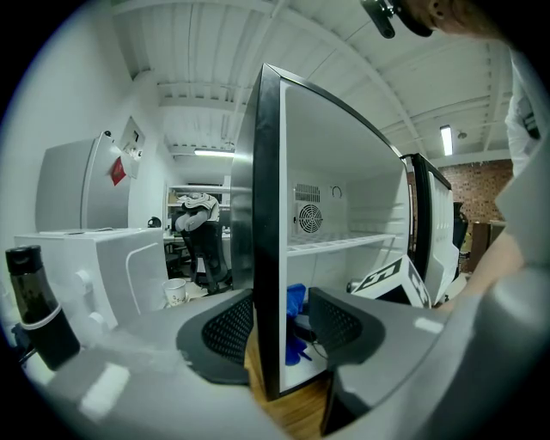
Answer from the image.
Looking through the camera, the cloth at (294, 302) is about 16.4 cm away.
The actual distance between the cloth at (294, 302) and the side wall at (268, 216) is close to 13.6 cm.
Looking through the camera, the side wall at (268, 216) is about 9.7 cm away.
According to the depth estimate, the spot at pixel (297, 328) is 13.9 cm from the camera.
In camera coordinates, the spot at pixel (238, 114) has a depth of 165.9 cm.
